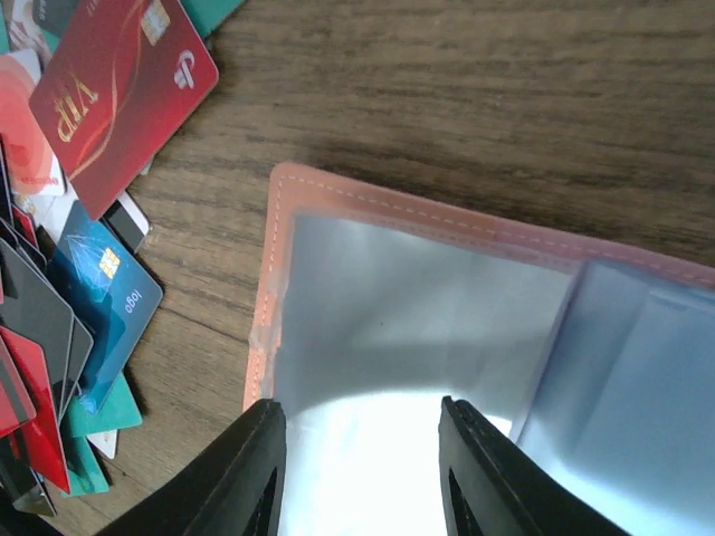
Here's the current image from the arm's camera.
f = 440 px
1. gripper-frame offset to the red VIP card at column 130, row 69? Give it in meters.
0.074 m to the left, 0.070 m up and 0.079 m forward.
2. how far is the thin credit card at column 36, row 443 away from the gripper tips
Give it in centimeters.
About 21.3 cm.
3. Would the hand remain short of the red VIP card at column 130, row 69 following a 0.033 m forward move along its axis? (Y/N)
Y.
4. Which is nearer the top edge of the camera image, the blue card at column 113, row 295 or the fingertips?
The blue card at column 113, row 295.
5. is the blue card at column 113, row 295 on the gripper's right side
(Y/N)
N.
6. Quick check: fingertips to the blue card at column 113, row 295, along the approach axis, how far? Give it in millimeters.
About 78 mm.
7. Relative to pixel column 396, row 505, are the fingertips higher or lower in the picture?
Higher.
